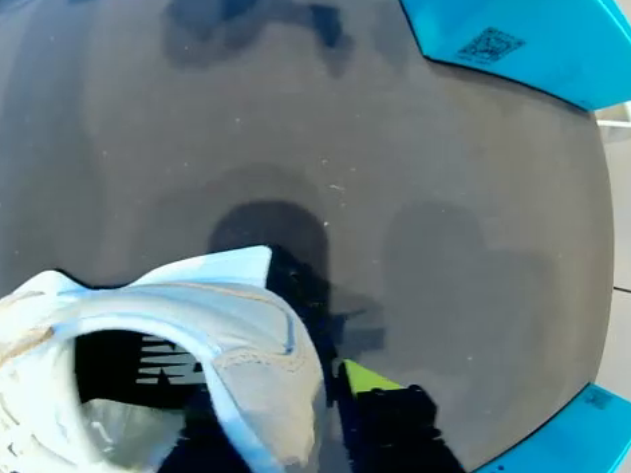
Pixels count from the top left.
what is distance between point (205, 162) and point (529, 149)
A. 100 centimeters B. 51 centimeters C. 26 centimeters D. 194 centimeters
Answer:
C
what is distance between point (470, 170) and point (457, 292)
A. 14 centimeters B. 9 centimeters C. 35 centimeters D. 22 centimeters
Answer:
B
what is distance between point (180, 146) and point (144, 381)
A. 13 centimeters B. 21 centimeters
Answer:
A
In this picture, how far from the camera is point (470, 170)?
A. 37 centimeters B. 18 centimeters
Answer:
B
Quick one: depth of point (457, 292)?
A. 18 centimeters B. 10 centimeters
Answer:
A
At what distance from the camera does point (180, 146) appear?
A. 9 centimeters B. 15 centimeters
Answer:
B
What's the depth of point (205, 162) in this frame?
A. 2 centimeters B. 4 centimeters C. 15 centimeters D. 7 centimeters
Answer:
C
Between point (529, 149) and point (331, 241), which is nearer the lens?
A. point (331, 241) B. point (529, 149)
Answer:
A
